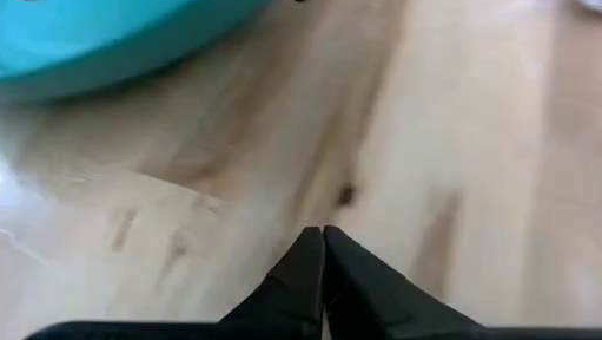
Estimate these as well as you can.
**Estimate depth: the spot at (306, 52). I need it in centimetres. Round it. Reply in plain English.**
The range from the camera to the spot at (306, 52) is 17 cm.

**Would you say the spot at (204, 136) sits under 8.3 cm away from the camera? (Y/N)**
N

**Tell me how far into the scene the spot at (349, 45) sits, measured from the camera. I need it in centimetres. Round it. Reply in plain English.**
The estimated depth of the spot at (349, 45) from the camera is 17 cm.

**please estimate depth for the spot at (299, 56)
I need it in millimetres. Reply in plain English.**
The z-distance from the camera to the spot at (299, 56) is 170 mm.

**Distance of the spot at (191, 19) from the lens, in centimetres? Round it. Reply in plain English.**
The camera is separated from the spot at (191, 19) by 13 cm.

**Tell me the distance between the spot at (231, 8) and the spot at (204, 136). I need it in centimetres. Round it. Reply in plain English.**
A straight line from the spot at (231, 8) to the spot at (204, 136) would be 5 cm long.

